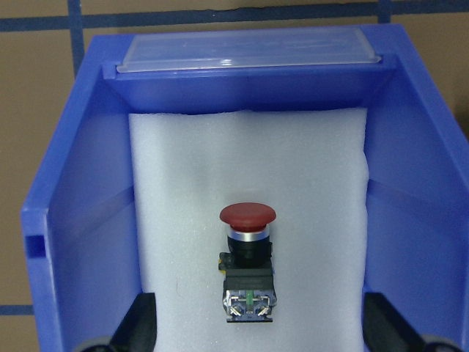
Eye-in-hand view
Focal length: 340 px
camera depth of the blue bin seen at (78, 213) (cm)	17.4
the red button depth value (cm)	22.1
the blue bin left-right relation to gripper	left
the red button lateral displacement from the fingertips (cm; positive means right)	-0.7
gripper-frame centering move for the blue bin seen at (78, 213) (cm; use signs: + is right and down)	(-9.3, -3.8)
